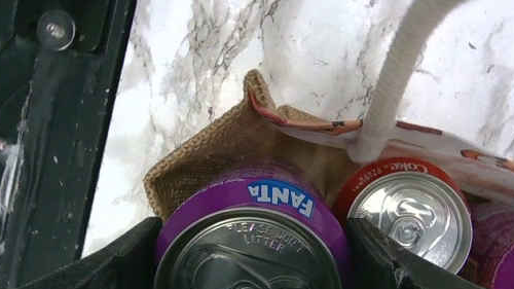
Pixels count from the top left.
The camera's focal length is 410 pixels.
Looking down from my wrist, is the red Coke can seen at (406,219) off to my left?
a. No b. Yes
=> a.
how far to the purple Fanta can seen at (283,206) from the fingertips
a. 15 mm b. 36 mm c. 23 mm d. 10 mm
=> b.
